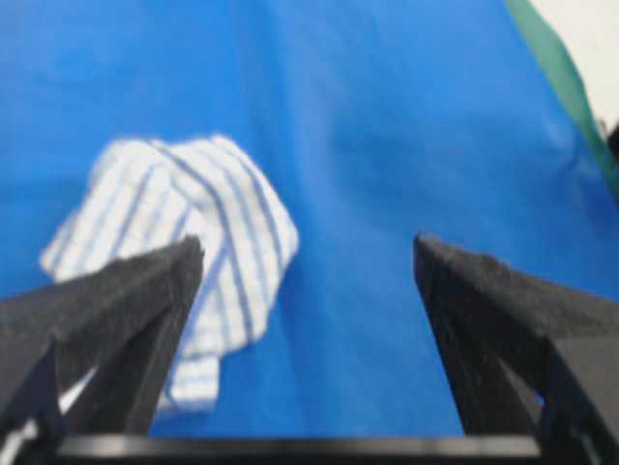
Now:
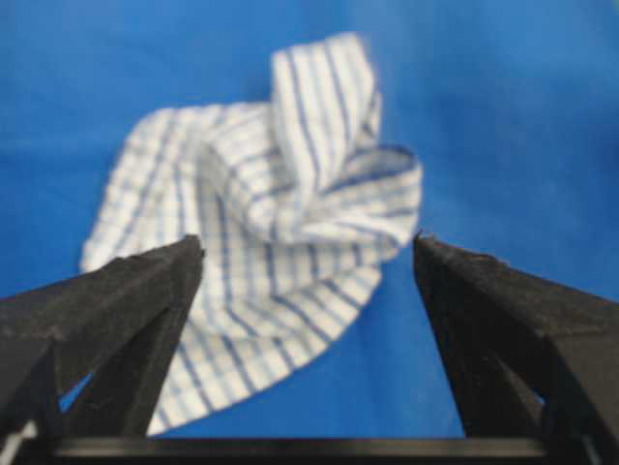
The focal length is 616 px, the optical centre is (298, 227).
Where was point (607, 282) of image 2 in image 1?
hidden
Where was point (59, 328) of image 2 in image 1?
on the gripper
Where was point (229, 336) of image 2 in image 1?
hidden
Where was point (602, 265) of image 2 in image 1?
[554, 276]
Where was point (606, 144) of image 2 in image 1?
[549, 168]
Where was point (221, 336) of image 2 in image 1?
hidden
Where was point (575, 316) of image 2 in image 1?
on the gripper
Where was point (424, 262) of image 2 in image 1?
on the gripper
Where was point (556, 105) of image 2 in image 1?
[498, 134]
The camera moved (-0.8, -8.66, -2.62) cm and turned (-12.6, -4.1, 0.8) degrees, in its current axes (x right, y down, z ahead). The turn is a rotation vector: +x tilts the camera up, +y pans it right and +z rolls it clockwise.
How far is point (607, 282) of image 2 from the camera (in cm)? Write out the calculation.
Same point in image 1: hidden, so can't triangulate
Depth ≈ 42.1 cm
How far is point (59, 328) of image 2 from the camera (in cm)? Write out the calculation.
Same point in image 1: it moves with the camera, so can't triangulate
Depth ≈ 9.6 cm
